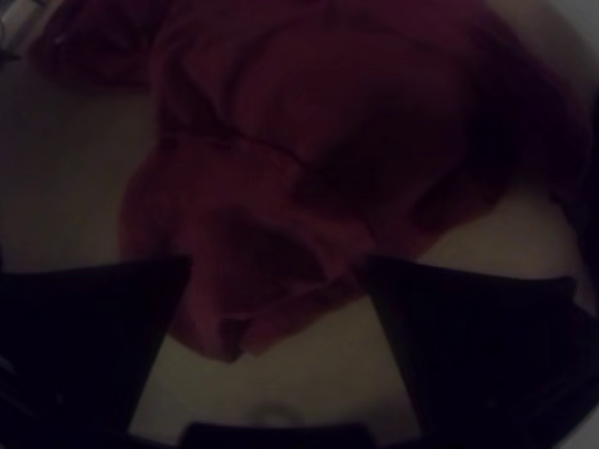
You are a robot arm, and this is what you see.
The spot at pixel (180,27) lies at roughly 15 centimetres from the camera.
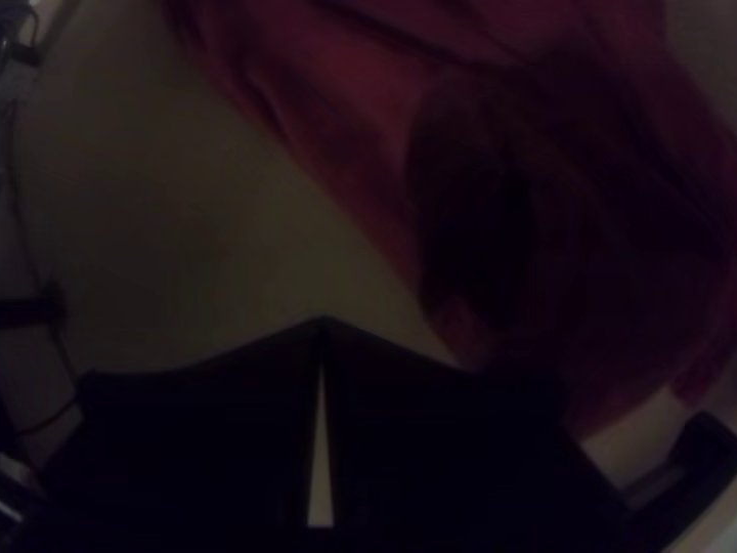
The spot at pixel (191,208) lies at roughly 19 centimetres from the camera.
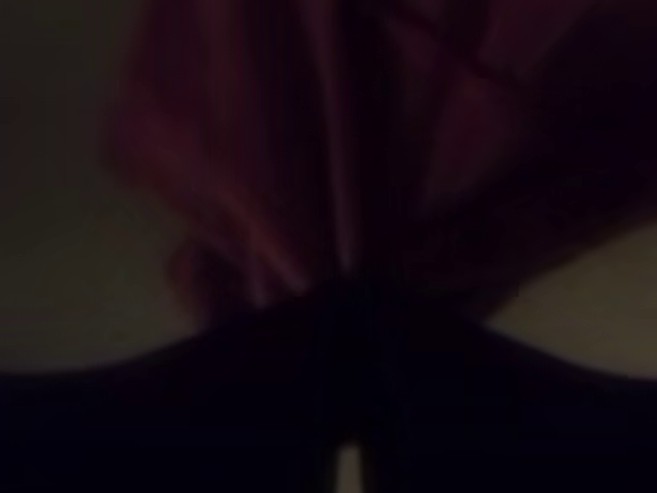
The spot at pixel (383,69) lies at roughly 13 centimetres from the camera.
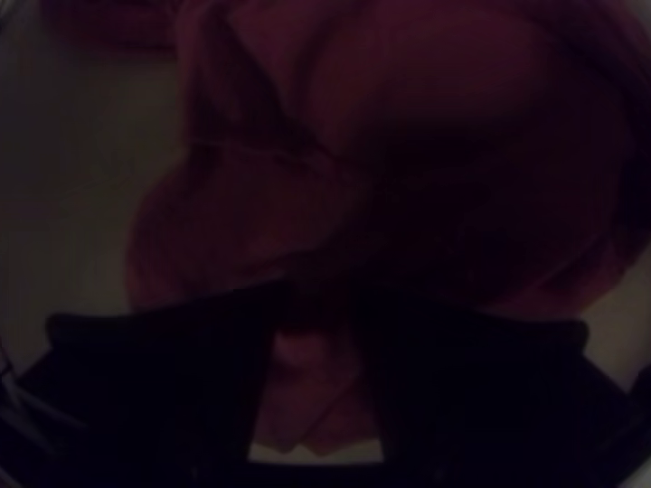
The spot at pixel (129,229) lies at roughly 14 centimetres from the camera.
